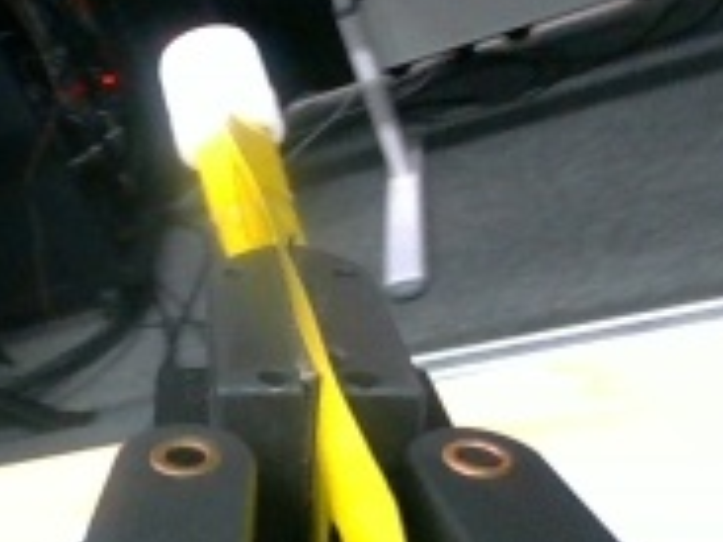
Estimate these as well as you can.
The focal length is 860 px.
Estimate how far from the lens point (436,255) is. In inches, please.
about 61.5 in
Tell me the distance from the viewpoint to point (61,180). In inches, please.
about 59.7 in
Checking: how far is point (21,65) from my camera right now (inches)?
about 57.6 in
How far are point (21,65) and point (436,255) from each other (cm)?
about 81.3 cm
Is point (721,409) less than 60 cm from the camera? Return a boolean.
true
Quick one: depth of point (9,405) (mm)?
about 1456 mm
